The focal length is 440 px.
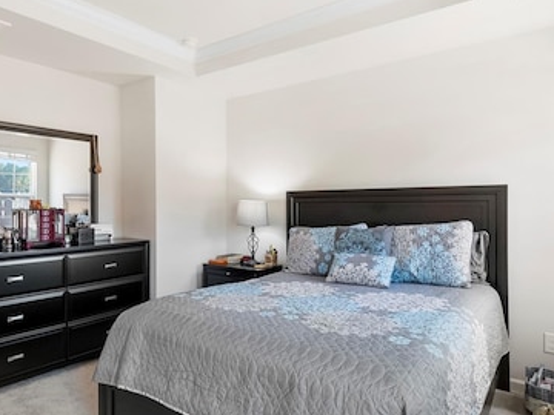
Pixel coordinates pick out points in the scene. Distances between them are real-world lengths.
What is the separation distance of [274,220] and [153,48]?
1907 mm

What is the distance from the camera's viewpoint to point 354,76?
150 inches

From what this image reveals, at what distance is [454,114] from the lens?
340 centimetres

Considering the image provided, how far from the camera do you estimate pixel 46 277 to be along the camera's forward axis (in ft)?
9.48

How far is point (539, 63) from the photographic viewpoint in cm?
313

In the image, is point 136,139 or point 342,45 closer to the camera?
point 342,45

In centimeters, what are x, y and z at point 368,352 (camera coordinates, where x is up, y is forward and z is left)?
(-51, 160, -31)

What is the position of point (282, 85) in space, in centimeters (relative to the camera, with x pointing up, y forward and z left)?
(115, 417, -2)

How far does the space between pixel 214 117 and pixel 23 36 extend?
202 cm

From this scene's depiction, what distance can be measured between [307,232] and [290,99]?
1.38 meters

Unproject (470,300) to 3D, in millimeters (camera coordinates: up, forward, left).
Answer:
(-517, 2599, -1042)

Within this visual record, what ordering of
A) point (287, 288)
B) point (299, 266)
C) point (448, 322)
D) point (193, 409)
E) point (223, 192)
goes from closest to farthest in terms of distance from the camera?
point (193, 409) < point (448, 322) < point (287, 288) < point (299, 266) < point (223, 192)

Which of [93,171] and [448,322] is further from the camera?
[93,171]

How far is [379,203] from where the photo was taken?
359 cm

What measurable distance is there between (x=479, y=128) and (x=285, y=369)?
2504 mm

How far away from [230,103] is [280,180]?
1035 millimetres

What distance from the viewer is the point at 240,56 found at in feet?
11.2

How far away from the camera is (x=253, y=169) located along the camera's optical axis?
4382mm

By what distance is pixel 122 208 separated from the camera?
13.1 ft

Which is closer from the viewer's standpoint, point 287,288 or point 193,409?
point 193,409

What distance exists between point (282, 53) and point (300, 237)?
4.64 ft

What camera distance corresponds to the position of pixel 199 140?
422cm

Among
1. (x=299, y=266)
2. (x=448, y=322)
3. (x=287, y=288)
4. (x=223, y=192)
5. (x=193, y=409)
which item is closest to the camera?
(x=193, y=409)
